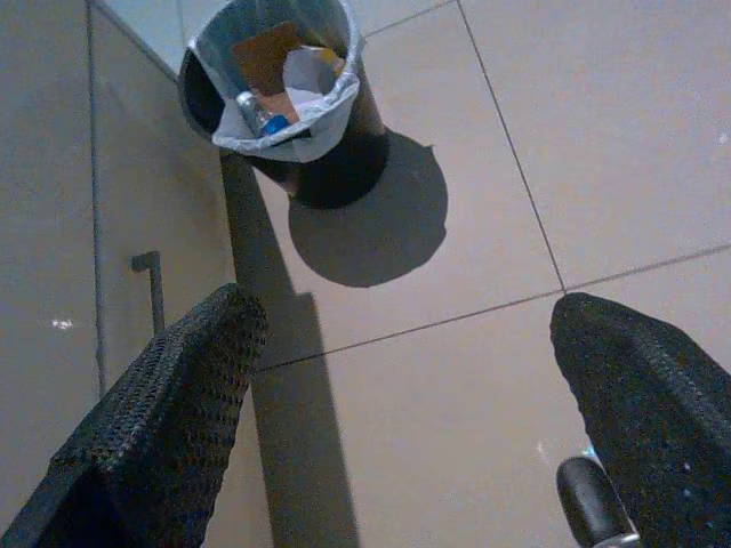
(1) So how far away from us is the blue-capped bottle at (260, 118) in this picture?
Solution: Maybe 68.9 cm.
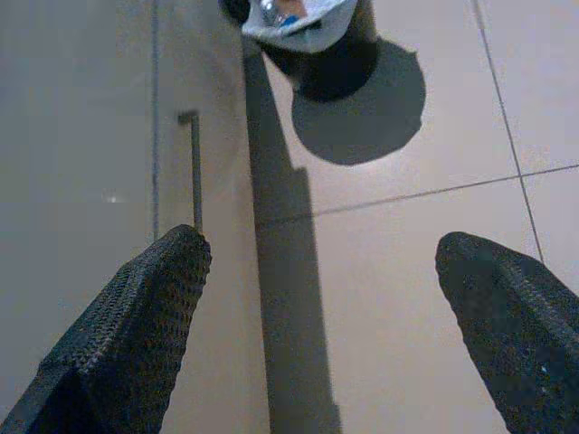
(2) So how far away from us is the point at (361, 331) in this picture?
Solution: Maybe 68.8 cm.
